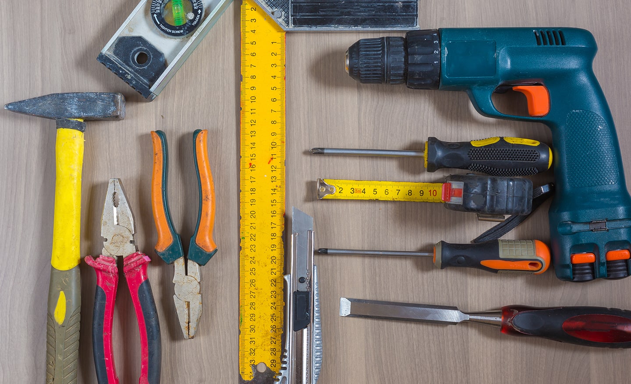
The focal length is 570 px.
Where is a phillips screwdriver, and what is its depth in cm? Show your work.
Position in the image: (470, 155)
Opposite edges: (311, 150), (551, 157)
Span in the image = sqrt((551 - 311)**2 + (157 - 150)**2) = 240 px
Actual span ~ 20.0 cm
Depth = focal length * actual span / span in the image = 570 * 20.0 / 240 = 47.5 cm
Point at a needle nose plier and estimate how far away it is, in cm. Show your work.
Position in the image: (172, 237)
Opposite edges: (163, 131), (191, 337)
Span in the image = sqrt((191 - 163)**2 + (337 - 131)**2) = 208 px
Actual span ~ 18.0 cm
Depth = focal length * actual span / span in the image = 570 * 18.0 / 208 = 49.3 cm
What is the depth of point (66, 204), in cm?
49.5
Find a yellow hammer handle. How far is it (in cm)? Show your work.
Position in the image: (67, 199)
Opposite edges: (64, 270), (69, 129)
Span in the image = sqrt((69 - 64)**2 + (270 - 129)**2) = 141 px
Actual span ~ 12.3 cm
Depth = focal length * actual span / span in the image = 570 * 12.3 / 141 = 49.7 cm
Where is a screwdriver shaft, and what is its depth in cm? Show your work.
Position in the image: (375, 253)
Opposite edges: (317, 250), (432, 254)
Span in the image = sqrt((432 - 317)**2 + (254 - 250)**2) = 115 px
Actual span ~ 10.2 cm
Depth = focal length * actual span / span in the image = 570 * 10.2 / 115 = 50.6 cm
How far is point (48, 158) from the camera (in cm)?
52.9
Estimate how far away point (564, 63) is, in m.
0.467
